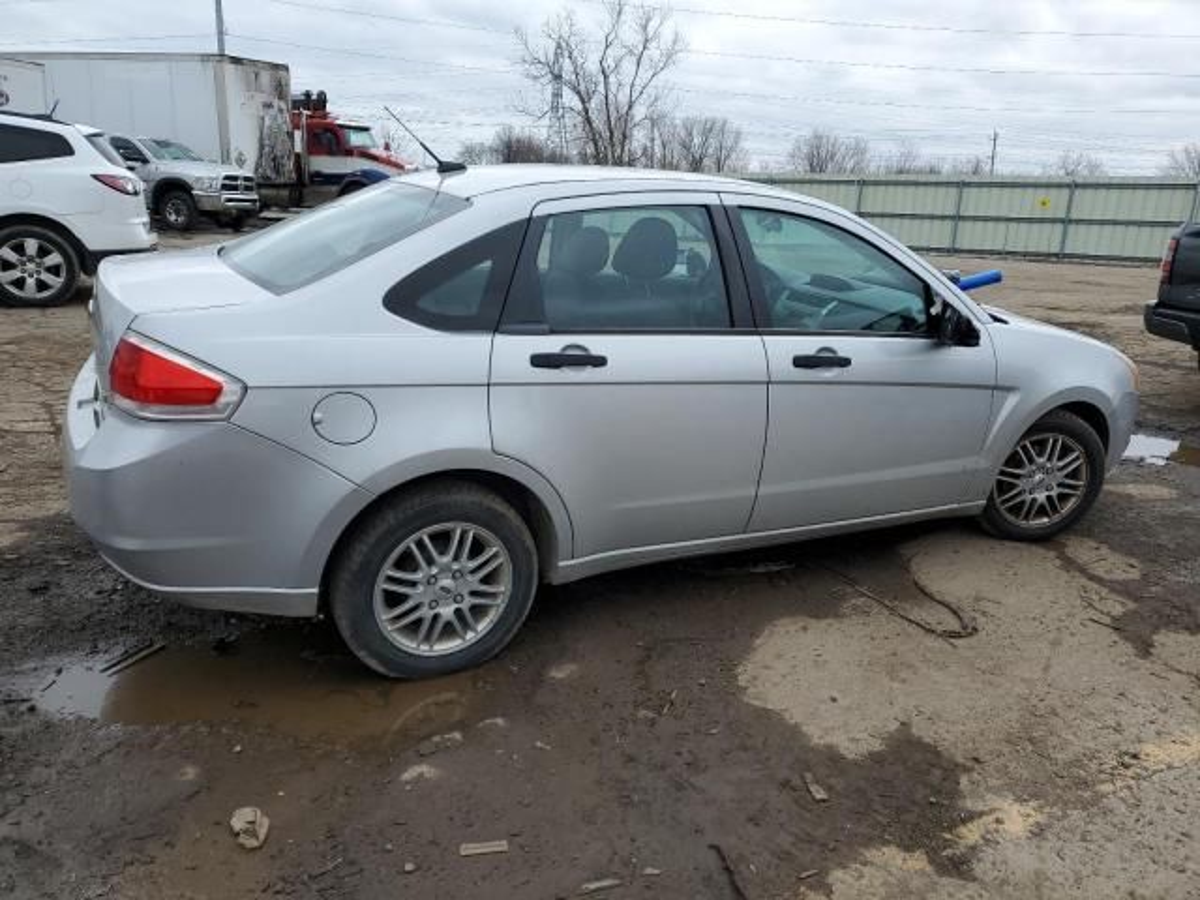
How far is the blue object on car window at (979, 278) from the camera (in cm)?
519.5
